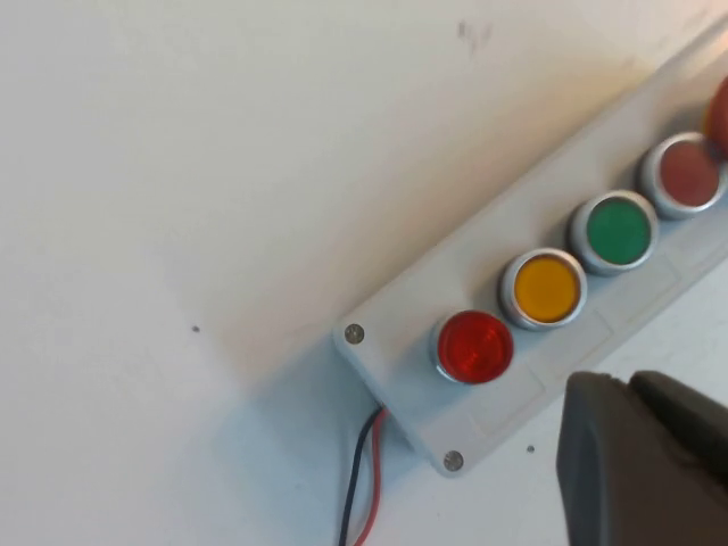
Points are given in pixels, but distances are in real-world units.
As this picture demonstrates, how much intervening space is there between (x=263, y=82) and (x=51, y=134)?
4.07 inches

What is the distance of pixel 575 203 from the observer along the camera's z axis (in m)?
0.270

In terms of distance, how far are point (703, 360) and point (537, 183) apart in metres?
0.135

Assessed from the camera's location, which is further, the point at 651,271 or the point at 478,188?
the point at 478,188

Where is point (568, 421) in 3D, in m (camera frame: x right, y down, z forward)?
(0.034, 0.024, 0.116)

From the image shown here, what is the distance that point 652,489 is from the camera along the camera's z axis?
0.081m

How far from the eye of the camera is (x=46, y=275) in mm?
329

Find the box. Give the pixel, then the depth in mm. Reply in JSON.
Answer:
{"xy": [393, 337], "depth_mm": 265}

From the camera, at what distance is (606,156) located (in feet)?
0.894

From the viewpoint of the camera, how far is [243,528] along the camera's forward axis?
0.323 metres

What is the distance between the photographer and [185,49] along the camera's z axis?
0.338 m

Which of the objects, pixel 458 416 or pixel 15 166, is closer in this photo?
pixel 458 416

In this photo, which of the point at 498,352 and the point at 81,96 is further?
the point at 81,96

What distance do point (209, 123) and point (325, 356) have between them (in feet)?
0.414

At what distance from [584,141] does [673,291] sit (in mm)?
68

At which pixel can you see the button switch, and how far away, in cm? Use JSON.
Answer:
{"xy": [474, 346], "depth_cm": 24.5}

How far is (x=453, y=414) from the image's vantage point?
0.264 m

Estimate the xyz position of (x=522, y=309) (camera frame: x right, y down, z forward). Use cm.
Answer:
(5.7, 1.1, 25.1)

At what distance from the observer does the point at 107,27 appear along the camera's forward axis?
33.8 cm
